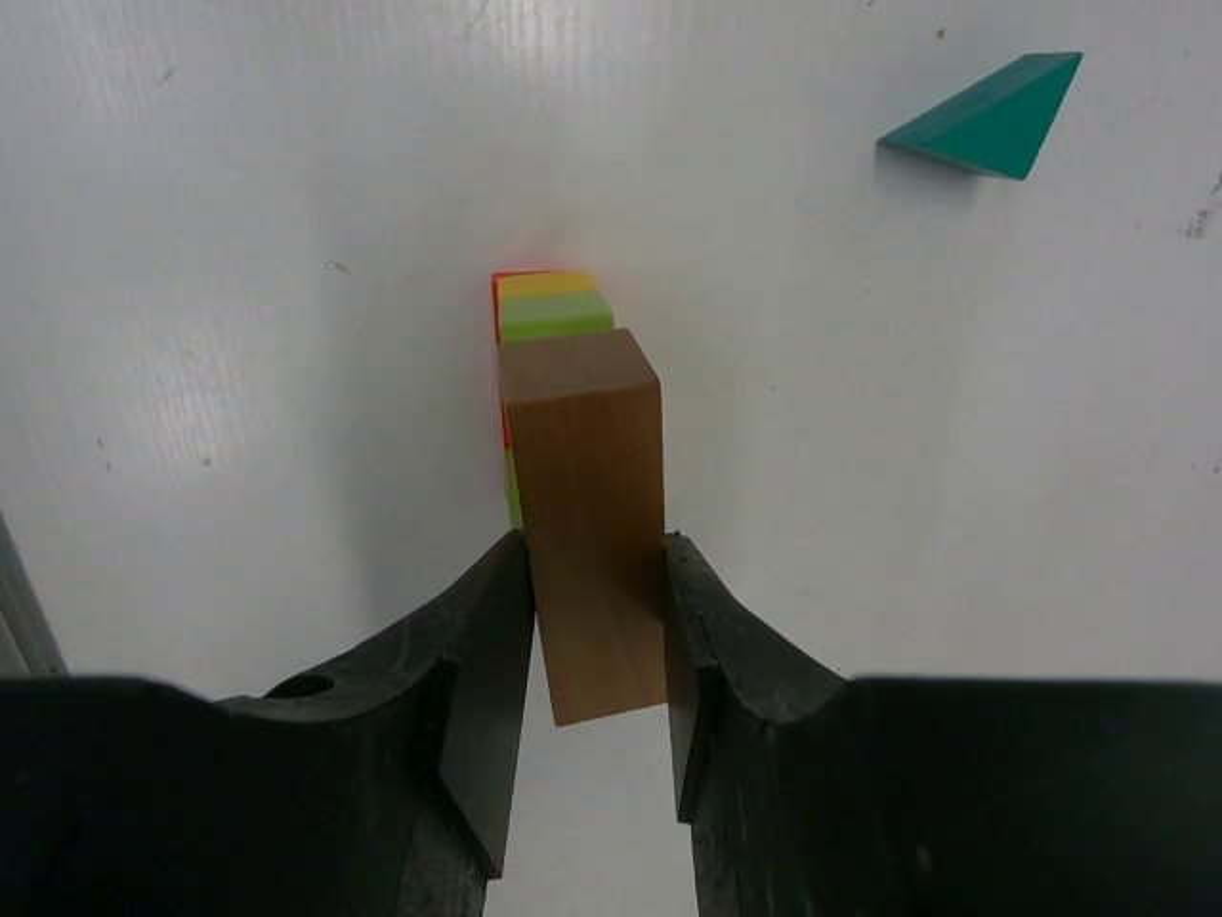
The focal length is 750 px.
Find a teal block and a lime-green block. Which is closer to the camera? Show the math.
Teal block: at (986, 132), depth ≈ 19.5 cm
Lime-green block: at (554, 314), depth ≈ 16.3 cm
Depths: 16.3 < 19.5
Answer: lime-green block
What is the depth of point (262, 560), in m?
0.240
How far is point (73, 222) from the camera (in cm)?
19.1
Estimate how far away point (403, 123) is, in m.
0.194
